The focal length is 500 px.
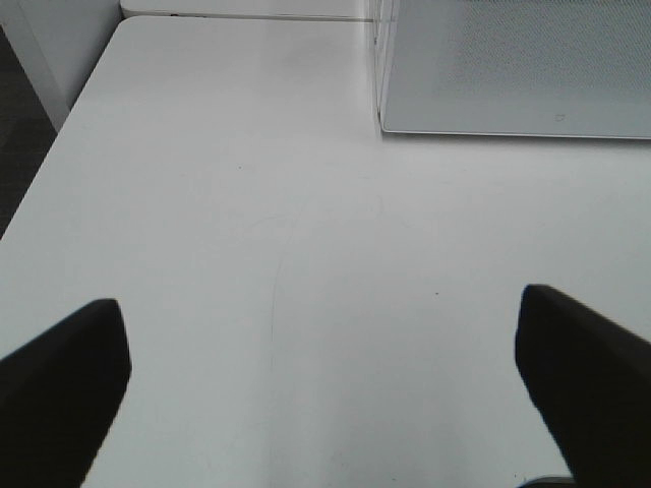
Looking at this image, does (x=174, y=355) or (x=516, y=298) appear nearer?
(x=174, y=355)

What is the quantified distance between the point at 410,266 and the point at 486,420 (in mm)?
134

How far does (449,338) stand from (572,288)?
0.12 meters

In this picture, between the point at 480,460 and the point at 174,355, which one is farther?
the point at 174,355

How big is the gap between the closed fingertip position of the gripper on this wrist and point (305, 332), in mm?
277

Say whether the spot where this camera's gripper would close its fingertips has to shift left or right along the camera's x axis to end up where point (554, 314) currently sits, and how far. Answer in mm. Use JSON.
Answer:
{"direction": "right", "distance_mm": 48}

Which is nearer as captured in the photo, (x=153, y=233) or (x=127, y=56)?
(x=153, y=233)

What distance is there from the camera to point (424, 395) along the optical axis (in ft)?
1.19

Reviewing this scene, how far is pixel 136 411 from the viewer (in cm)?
35.3

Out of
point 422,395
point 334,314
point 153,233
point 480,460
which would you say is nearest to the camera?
point 480,460

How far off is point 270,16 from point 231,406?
54.1 cm

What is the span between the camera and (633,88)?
1.584ft

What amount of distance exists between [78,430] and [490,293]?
371mm

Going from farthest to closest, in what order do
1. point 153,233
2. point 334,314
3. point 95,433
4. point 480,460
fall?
point 153,233, point 334,314, point 480,460, point 95,433

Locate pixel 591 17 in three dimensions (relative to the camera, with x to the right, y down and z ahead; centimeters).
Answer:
(22.7, -17.3, 43.0)

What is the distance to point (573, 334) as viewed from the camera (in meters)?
0.10

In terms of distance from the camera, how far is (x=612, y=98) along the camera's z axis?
0.49 meters

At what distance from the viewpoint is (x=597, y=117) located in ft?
1.67

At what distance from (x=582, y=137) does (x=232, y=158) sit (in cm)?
36.6

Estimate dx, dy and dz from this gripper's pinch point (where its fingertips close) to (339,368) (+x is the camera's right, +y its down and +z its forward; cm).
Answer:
(1.2, 7.8, 25.4)

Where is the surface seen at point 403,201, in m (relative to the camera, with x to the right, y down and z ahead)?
(0.077, -0.019, 0.483)

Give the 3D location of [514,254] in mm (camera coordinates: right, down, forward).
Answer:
(168, 29, 444)

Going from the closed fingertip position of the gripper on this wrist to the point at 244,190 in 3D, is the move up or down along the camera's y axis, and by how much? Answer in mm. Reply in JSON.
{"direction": "up", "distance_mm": 62}

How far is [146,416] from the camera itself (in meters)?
0.35

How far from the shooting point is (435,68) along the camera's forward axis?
0.47 metres

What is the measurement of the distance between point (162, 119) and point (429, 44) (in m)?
0.30

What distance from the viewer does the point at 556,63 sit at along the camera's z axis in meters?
0.46
